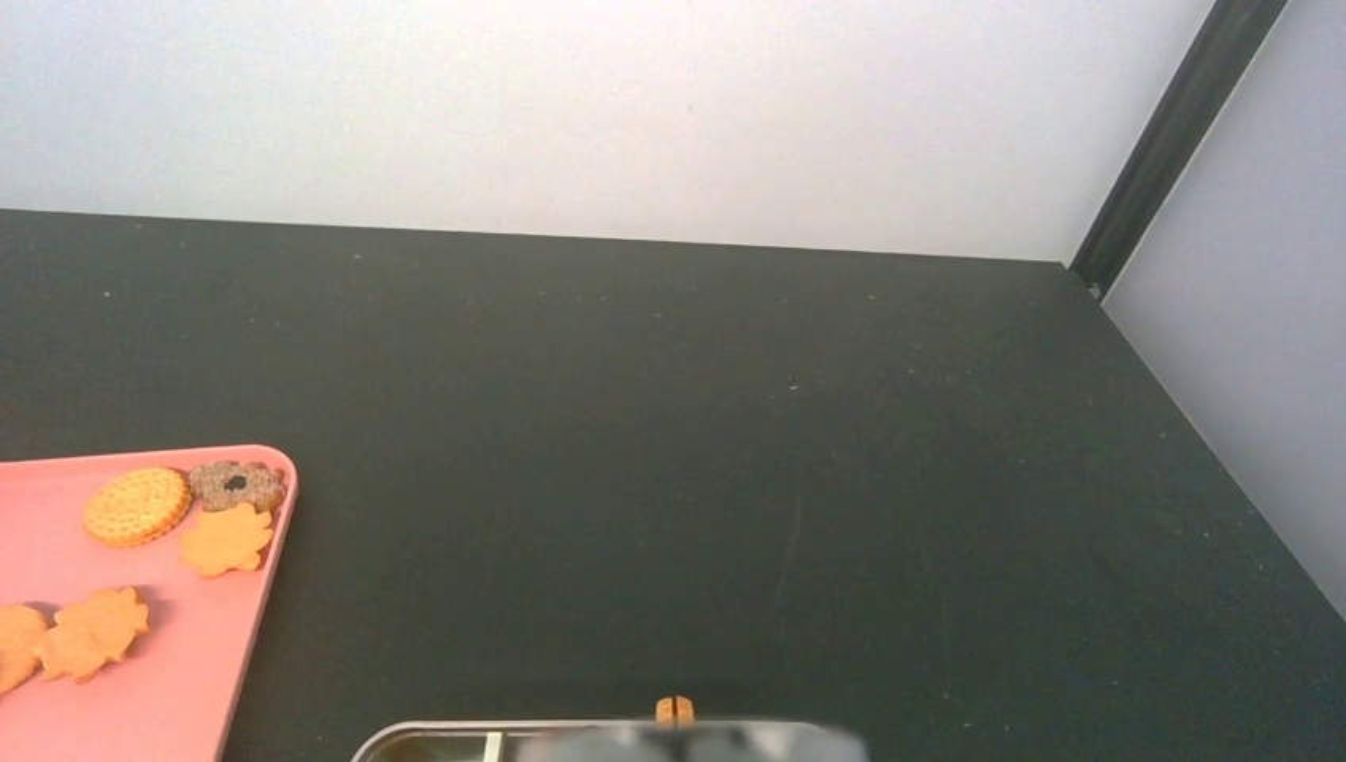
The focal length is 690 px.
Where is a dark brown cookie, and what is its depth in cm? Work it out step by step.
Location: (226, 483)
Opposite edges: (191, 487), (283, 484)
Size in the image = √((283 − 191)² + (487 − 484)²) = 92 px
True size ≈ 4.8 cm
Distance = focal length × true size ÷ size in the image = 690 × 4.8 ÷ 92 = 36.0 cm
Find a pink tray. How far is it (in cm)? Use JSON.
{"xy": [151, 710], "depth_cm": 29.1}
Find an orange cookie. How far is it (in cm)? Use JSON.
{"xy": [137, 507], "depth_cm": 35.3}
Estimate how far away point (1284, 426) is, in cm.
45.3
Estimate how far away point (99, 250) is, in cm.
53.9
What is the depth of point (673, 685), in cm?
31.6
